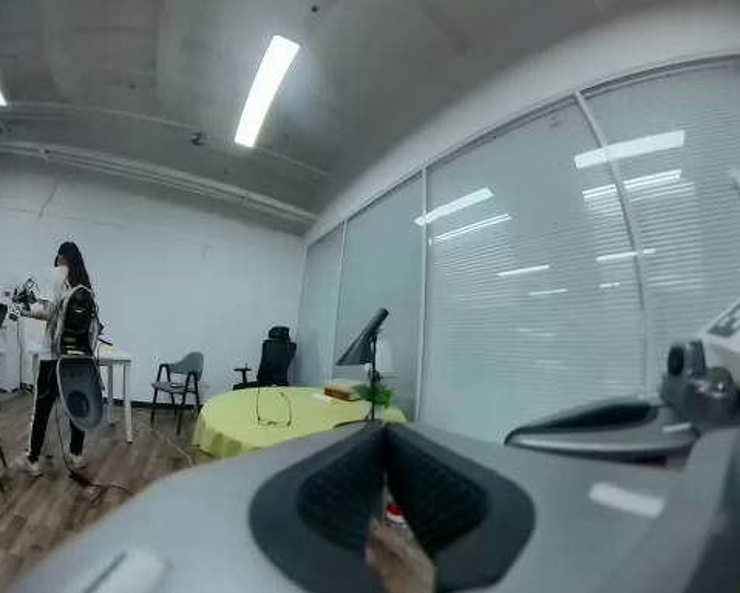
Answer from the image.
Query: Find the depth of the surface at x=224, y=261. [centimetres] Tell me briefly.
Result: The surface at x=224, y=261 sits 285.6 cm from the camera.
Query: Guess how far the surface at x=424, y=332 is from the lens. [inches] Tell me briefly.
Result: Along the camera's viewing axis, the surface at x=424, y=332 is 53.9 in out.
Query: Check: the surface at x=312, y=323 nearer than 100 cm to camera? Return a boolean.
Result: False
